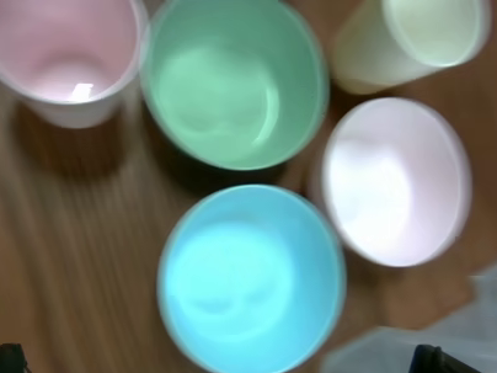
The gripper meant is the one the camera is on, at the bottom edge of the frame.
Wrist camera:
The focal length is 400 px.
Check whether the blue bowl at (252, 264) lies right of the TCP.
Yes
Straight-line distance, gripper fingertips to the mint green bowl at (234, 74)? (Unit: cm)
Approximately 24.8 cm
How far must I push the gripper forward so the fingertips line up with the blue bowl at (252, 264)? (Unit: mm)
Approximately 176 mm
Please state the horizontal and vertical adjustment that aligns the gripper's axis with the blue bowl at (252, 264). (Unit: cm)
2.5 cm to the right, 8.3 cm down
